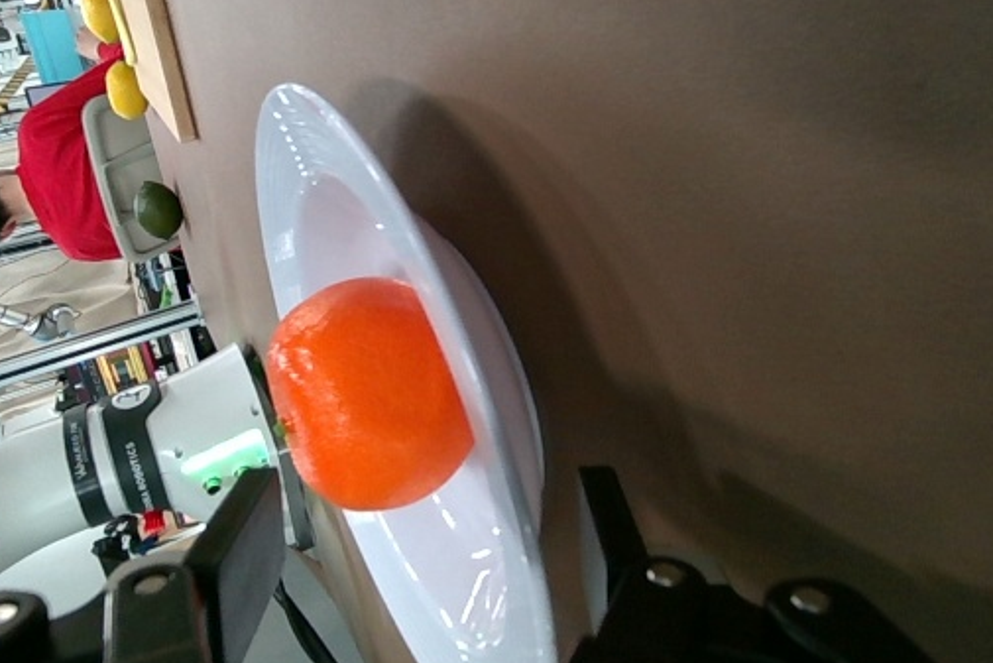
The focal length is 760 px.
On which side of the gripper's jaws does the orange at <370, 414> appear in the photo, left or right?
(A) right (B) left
B

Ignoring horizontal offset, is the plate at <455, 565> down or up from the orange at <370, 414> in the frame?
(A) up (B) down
B

